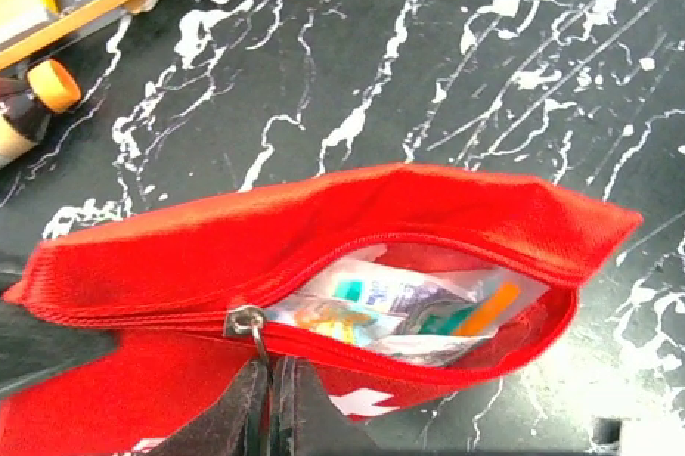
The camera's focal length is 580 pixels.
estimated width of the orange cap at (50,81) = 2.5 cm.
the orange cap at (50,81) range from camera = 35.3 cm.
